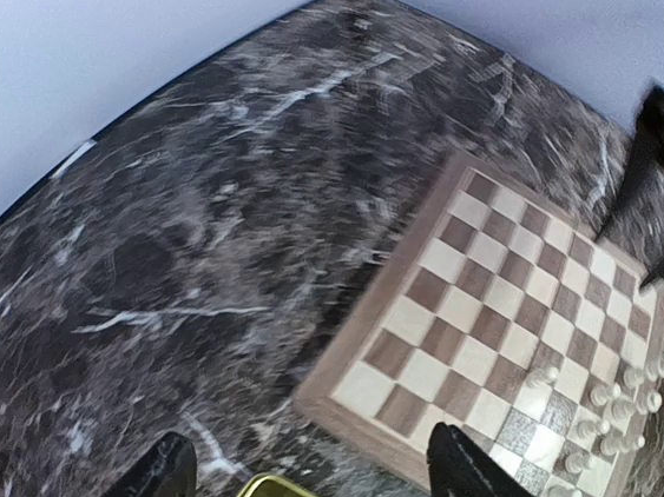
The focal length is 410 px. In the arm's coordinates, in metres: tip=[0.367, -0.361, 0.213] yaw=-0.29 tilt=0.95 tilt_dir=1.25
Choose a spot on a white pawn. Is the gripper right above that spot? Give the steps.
White pawn: pixel (545, 376)
Spot straight below the gripper: (301, 451)
Error right in the image ≈ 0.192 m
Error up in the image ≈ 0.039 m
Image right, in the arm's axes = (cos(yaw), sin(yaw)) = (cos(-0.29), sin(-0.29)) = (0.958, -0.286)
Image up, in the arm's axes = (-sin(yaw), cos(yaw)) = (0.286, 0.958)
Move = error right × image right + error up × image up = 0.192 × (0.958, -0.286) + 0.039 × (0.286, 0.958) = (0.195, -0.018) m
New position = tip + move = (0.367, -0.361) + (0.195, -0.018) = (0.562, -0.379) m
Length of the move = √(0.195² + (-0.018)²) = 0.196 m
Lined up (within 0.02 m)? 0.196 ≥ 0.02, so no
